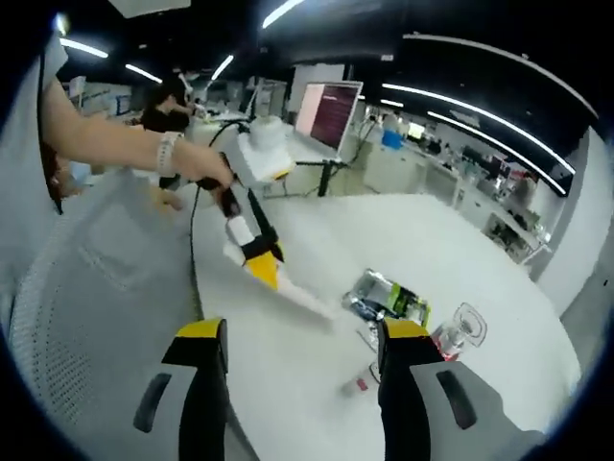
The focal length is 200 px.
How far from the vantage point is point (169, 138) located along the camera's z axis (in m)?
0.19

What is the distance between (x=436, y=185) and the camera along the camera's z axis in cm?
167.8

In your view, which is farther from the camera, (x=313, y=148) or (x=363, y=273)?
(x=313, y=148)

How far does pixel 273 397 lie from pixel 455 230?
85.5 centimetres

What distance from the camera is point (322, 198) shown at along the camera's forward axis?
2.093ft

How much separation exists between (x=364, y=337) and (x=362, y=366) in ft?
0.16

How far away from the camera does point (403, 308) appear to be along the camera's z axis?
12.37 inches

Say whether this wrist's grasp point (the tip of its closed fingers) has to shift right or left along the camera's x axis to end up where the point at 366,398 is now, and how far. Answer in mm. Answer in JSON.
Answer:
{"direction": "right", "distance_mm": 68}

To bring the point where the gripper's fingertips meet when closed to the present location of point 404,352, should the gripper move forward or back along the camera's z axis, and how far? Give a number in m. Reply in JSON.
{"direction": "back", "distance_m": 0.059}

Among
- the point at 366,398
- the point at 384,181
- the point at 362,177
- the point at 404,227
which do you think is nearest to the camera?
the point at 366,398

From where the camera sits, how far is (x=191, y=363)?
0.06 metres

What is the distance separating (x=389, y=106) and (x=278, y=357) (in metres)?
5.46

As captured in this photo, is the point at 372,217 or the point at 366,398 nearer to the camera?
the point at 366,398

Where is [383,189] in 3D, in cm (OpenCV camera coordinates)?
(112.5, -59.0, 268.4)

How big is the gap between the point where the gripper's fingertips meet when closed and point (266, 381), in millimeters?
151

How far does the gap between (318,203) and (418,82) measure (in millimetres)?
4868

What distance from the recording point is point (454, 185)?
1479 millimetres

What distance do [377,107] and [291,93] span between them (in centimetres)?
216.5

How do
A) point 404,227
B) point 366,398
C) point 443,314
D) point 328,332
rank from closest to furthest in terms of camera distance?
1. point 366,398
2. point 328,332
3. point 443,314
4. point 404,227

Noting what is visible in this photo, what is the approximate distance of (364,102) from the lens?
419.0 centimetres

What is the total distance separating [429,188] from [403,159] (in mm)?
707

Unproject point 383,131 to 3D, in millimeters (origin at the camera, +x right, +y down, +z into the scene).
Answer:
(1229, -1550, 2699)

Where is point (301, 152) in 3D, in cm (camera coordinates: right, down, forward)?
(-0.6, -23.5, 57.3)

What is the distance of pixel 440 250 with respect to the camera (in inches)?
20.34

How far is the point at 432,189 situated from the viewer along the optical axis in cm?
172.8

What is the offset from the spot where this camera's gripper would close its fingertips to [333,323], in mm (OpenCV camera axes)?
(33, 82, 153)

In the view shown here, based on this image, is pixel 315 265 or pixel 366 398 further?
pixel 315 265
